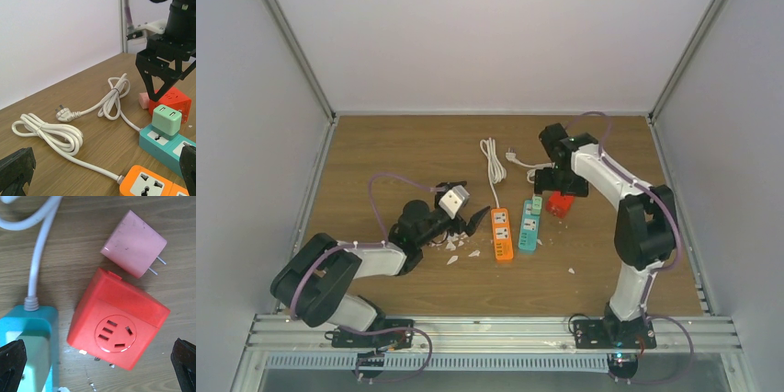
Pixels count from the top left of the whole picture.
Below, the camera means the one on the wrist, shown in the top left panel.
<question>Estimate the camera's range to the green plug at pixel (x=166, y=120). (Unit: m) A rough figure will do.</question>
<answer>Estimated at 0.25 m.</answer>
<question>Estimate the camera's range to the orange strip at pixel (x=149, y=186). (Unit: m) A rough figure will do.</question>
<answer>Estimated at 0.20 m.</answer>
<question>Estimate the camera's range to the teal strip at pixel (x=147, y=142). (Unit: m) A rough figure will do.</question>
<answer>Estimated at 0.27 m.</answer>
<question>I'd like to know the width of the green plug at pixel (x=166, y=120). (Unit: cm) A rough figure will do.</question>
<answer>Close to 5 cm.</answer>
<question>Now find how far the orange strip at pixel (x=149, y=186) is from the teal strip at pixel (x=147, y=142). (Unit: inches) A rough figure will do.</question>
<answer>Around 3 in.</answer>
